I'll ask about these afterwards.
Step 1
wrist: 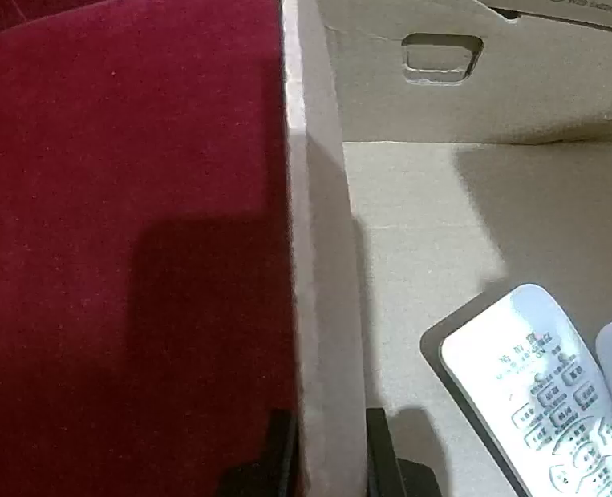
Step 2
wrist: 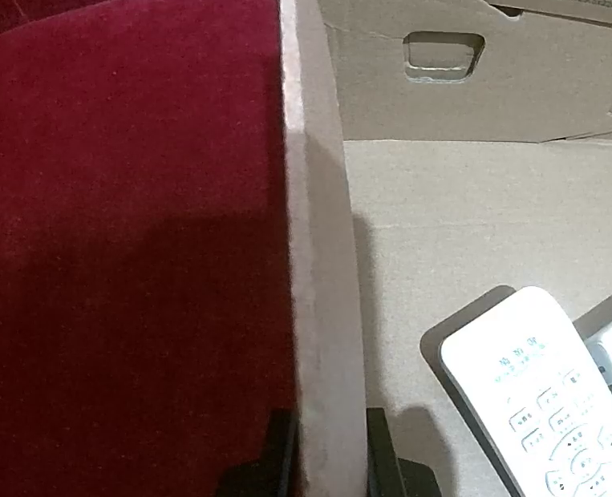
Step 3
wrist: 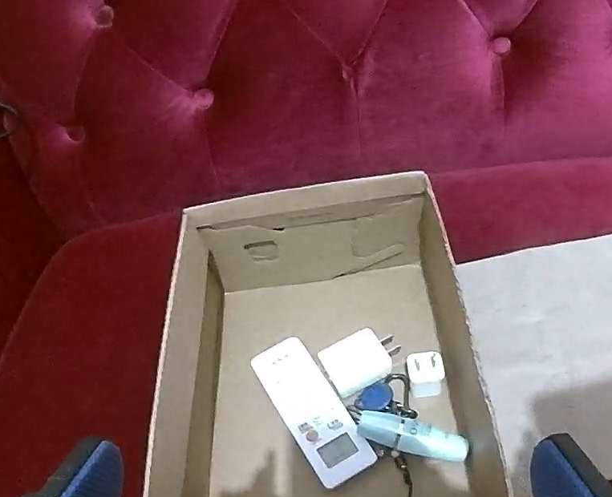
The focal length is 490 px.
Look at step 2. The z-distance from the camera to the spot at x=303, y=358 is 6.5 cm.
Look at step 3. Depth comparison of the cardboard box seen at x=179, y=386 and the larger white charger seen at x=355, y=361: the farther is the larger white charger.
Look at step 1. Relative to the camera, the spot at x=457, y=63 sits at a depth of 17.6 cm.
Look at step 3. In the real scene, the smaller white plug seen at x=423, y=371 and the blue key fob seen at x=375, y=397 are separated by 4.6 cm, point to point.
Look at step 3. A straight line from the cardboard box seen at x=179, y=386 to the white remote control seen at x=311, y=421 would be 10.9 cm long.
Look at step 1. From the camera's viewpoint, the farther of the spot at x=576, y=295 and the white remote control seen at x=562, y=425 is the spot at x=576, y=295.
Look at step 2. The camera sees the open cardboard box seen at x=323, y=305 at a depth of 7.5 cm.
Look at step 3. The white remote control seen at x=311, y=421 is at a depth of 37.6 cm.
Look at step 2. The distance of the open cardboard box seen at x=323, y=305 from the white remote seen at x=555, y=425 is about 11.2 cm.
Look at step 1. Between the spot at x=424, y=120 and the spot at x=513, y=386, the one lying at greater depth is the spot at x=424, y=120.
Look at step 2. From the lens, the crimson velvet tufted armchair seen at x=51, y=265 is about 20.2 cm away.
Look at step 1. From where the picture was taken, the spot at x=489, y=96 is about 18.9 cm away.
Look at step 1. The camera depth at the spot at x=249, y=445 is 16.2 cm.
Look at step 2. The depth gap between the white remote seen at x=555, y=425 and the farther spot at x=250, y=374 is 3.6 cm.
